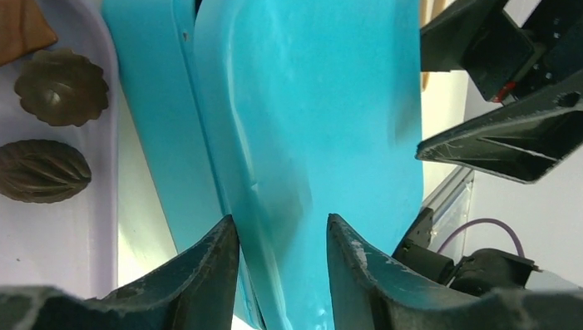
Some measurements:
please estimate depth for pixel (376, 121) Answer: 20.0 cm.
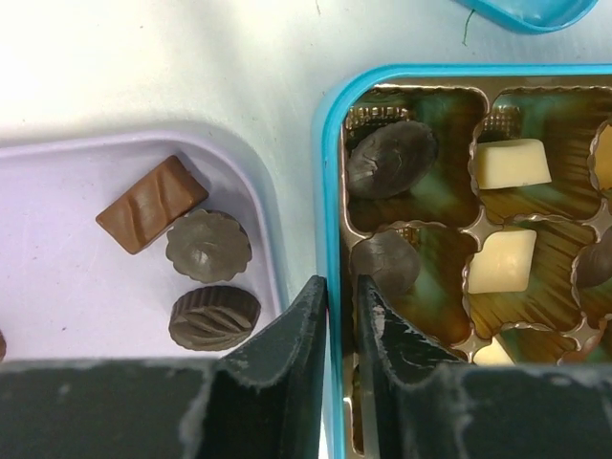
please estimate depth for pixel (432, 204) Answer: 13.6 cm.
